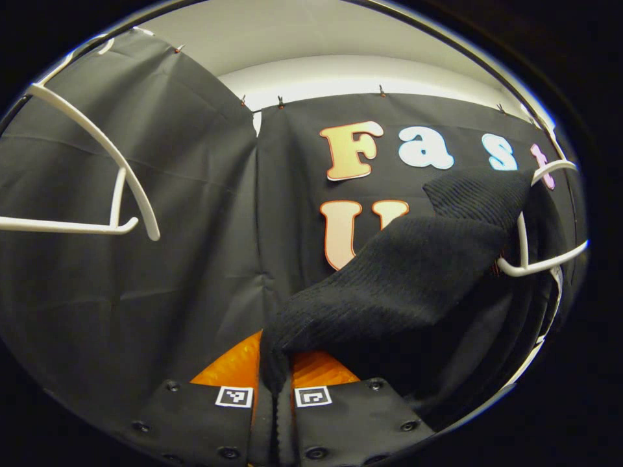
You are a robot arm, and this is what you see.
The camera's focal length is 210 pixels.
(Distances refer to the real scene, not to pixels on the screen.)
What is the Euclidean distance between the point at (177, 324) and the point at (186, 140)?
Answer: 688 mm
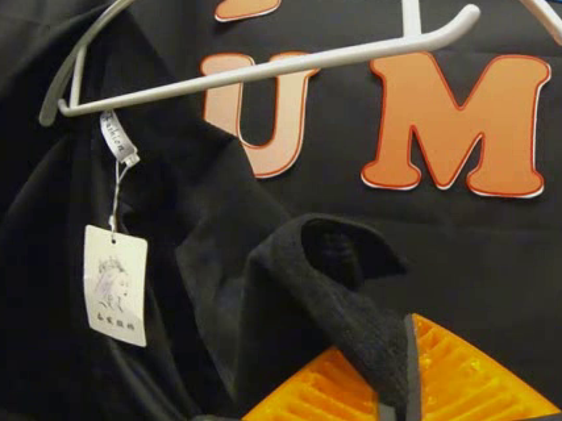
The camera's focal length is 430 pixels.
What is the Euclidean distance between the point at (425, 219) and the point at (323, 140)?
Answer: 296 mm
